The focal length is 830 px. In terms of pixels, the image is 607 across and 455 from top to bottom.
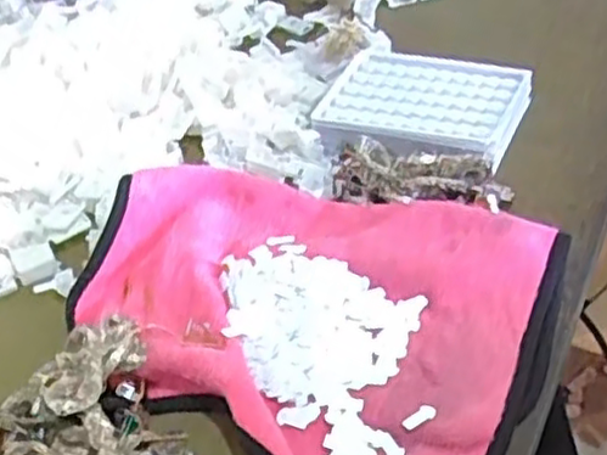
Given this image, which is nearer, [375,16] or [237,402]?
[237,402]

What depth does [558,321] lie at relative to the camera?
446 mm

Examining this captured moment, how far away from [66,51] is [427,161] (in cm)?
29.1

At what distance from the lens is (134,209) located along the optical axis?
0.52 metres

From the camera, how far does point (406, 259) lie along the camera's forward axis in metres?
0.48

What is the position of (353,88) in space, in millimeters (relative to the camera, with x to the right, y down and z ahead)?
(37, -98, 610)

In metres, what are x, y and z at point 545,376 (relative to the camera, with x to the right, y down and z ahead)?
(0.126, 0.077, 0.416)

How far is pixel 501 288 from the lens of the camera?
1.495ft

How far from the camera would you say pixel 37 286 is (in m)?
0.53

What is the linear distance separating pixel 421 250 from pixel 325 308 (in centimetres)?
6.9

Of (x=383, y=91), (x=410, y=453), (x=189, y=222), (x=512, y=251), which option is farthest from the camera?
(x=383, y=91)

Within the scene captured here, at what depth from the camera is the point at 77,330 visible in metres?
0.46

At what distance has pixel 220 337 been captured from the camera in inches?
17.39

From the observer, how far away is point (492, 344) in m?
0.43

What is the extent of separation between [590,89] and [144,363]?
36.8 centimetres

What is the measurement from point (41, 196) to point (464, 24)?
39.5cm

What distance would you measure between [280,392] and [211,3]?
0.46 m

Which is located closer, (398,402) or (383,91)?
(398,402)

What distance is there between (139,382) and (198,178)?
152mm

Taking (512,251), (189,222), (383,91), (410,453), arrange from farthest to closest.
(383,91), (189,222), (512,251), (410,453)

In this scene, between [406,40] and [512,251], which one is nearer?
[512,251]

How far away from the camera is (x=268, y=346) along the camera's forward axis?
448mm

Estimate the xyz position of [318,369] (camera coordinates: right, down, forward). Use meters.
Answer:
(0.008, 0.075, 0.429)
